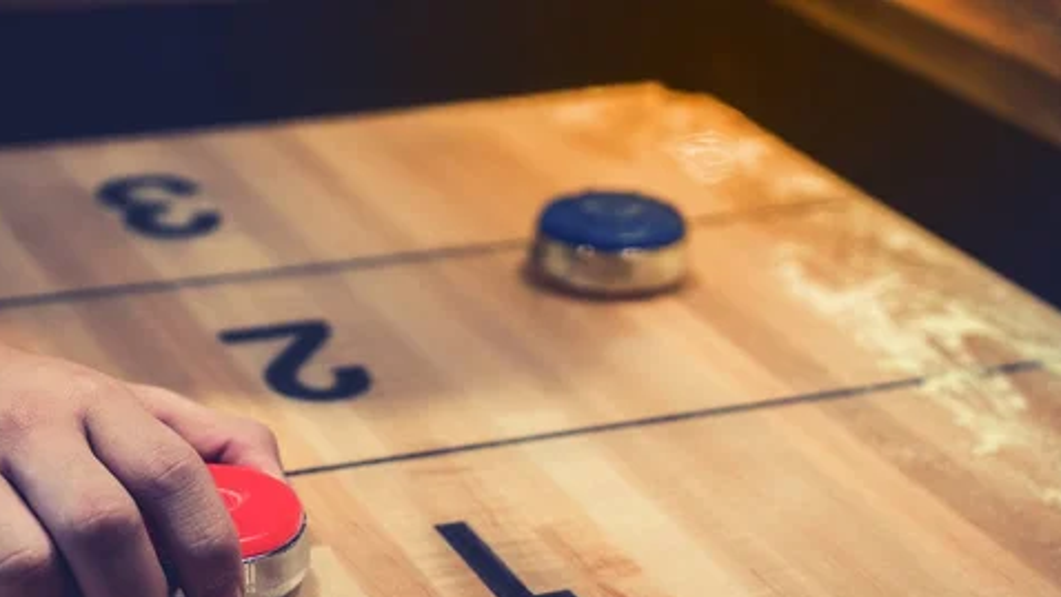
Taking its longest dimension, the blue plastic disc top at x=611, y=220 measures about 57 mm.
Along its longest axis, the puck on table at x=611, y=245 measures 58 mm.
